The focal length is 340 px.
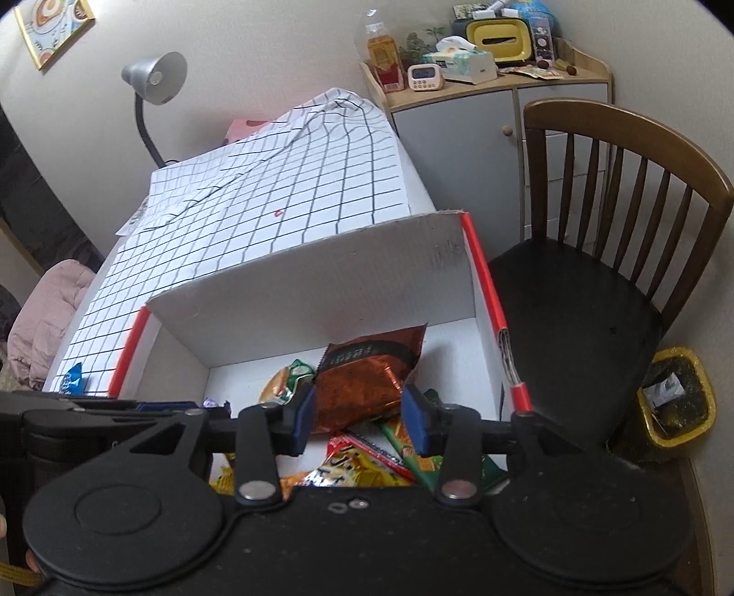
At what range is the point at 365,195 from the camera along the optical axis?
458mm

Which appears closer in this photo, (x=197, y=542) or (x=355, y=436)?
(x=197, y=542)

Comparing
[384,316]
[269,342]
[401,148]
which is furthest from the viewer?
[401,148]

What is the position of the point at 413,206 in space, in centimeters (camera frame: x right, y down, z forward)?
(6.5, -13.2, 40.8)

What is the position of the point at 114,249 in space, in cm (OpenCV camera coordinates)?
(-67.3, -17.3, 74.6)

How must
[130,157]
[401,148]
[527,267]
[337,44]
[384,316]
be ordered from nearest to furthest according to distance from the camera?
[384,316]
[401,148]
[527,267]
[337,44]
[130,157]

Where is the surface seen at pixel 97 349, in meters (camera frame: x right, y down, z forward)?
(-0.456, 0.064, 0.460)

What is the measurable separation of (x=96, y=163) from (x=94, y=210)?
218 millimetres

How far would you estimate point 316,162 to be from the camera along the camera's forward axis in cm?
59.9

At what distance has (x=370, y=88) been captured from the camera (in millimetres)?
703

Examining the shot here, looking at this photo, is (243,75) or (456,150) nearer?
(456,150)

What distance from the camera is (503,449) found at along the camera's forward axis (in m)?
0.083

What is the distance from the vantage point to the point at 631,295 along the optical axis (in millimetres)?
547

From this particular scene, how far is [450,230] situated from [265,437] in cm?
17.8

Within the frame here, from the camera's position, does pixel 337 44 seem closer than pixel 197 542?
No

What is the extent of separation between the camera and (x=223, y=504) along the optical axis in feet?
0.166

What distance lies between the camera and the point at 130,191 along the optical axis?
100.0cm

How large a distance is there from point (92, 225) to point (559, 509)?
158.9 centimetres

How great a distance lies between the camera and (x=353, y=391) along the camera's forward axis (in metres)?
0.220

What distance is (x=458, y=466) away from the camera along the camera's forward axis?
0.065 m

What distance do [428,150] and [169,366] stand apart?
670 millimetres

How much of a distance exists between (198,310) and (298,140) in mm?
582

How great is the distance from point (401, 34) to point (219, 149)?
59.0cm
